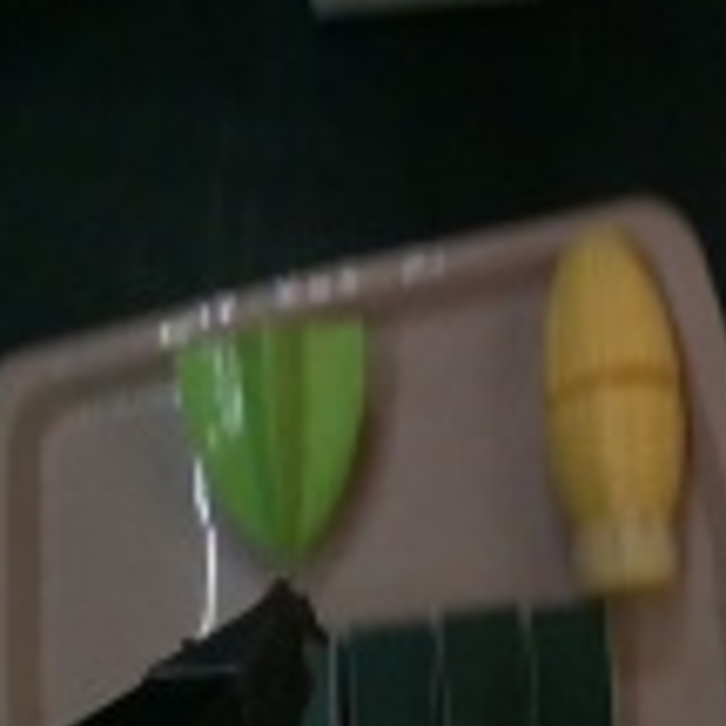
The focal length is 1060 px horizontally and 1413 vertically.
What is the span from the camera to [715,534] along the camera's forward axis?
291 millimetres

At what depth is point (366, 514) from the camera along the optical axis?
0.30 metres

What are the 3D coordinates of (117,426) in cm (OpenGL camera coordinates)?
(-6.9, -1.4, -31.3)

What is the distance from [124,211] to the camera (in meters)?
0.33

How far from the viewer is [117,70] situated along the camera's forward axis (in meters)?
0.34

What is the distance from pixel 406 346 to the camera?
31.2cm

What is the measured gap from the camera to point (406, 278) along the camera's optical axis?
12.19 inches

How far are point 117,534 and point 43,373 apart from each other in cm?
4.0

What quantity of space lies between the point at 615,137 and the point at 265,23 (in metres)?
0.11

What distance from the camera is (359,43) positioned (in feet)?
1.10

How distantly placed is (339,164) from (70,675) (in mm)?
134

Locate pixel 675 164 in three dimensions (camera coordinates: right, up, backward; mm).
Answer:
(98, 47, -325)

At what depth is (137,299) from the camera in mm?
319

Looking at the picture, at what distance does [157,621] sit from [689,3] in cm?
21.9

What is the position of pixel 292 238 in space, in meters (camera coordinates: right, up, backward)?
(-0.020, 0.027, -0.320)

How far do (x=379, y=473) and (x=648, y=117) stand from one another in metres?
0.12

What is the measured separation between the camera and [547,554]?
0.30 meters

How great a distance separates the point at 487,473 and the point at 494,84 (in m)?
0.09
